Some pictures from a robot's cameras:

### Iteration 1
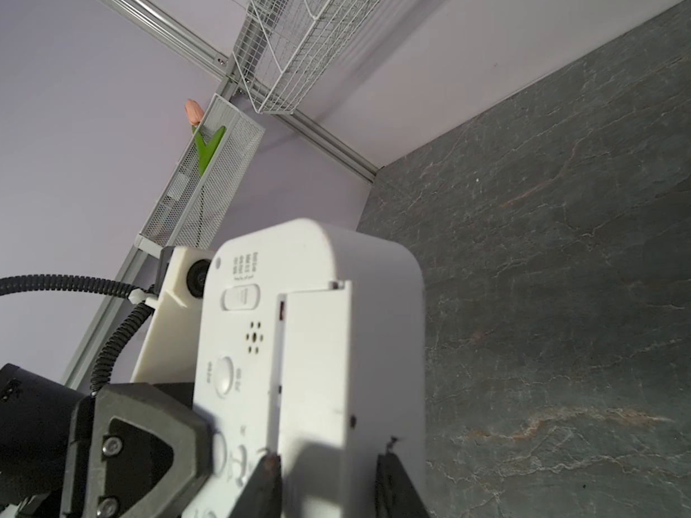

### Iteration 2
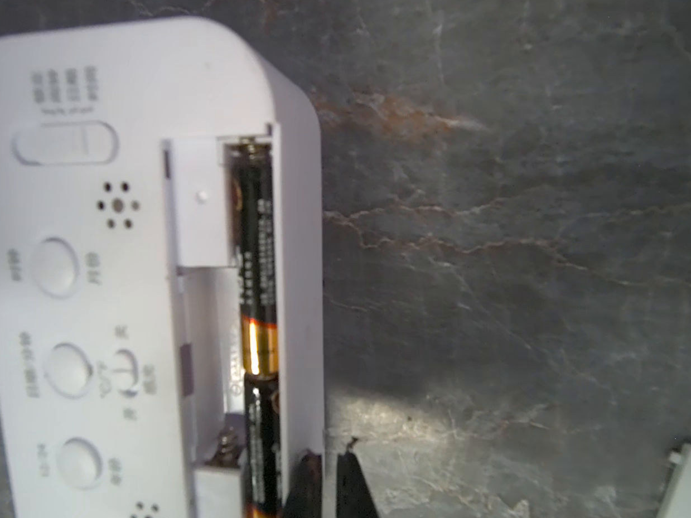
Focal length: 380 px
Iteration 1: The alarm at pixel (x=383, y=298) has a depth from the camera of 0.090 m.
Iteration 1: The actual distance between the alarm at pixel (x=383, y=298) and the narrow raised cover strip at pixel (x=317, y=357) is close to 0.020 m.
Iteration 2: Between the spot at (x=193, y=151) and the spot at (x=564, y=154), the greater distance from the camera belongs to the spot at (x=564, y=154).
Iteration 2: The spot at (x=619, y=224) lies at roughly 0.108 m from the camera.
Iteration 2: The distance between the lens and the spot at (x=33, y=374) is 0.084 m.
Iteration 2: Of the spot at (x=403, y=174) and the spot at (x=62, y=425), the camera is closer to the spot at (x=62, y=425).
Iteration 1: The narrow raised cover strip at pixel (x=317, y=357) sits 0.087 m from the camera.
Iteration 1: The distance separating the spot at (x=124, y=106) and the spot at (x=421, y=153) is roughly 0.581 m.
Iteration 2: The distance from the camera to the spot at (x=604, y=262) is 0.110 m.
